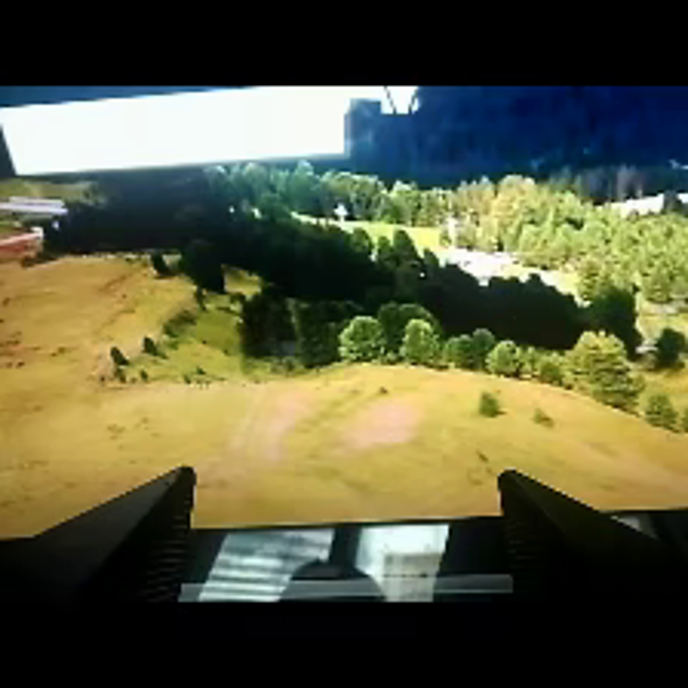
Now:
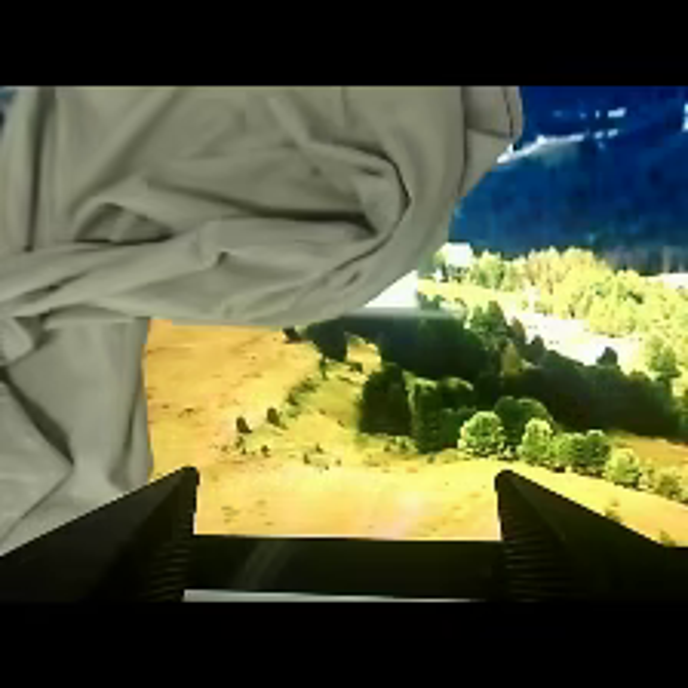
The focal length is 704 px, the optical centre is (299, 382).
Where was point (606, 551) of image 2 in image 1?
on the gripper
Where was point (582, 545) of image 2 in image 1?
on the gripper
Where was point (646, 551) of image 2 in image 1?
on the gripper
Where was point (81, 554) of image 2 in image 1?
on the gripper
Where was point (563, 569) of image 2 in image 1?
on the gripper
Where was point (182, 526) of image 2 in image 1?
on the gripper
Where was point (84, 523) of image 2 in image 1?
on the gripper
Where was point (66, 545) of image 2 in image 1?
on the gripper
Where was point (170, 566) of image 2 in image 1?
on the gripper
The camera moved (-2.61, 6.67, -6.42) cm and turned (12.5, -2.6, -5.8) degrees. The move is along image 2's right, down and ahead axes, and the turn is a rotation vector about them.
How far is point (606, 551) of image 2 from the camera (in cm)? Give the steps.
Match in image 1: it moves with the camera, so can't triangulate
Depth ≈ 12.2 cm
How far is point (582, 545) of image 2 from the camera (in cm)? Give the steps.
Match in image 1: it moves with the camera, so can't triangulate
Depth ≈ 12.9 cm
